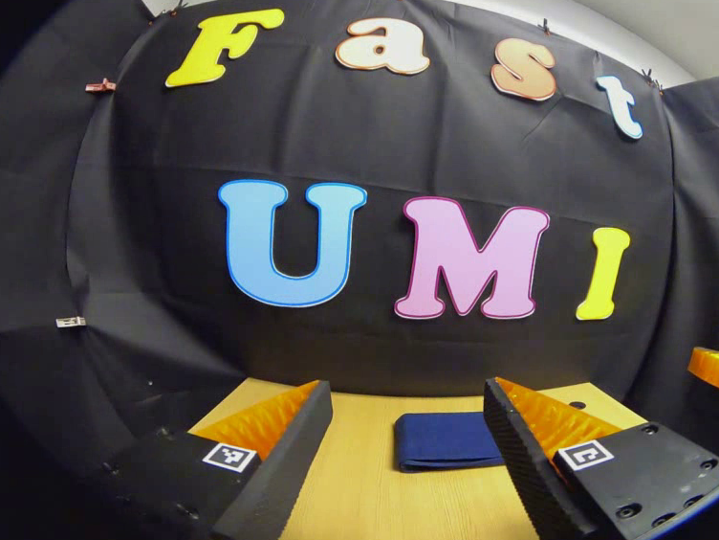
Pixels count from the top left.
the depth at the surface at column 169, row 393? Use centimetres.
69.6 centimeters
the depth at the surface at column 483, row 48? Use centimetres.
61.2 centimeters
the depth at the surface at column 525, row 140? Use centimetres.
62.5 centimeters
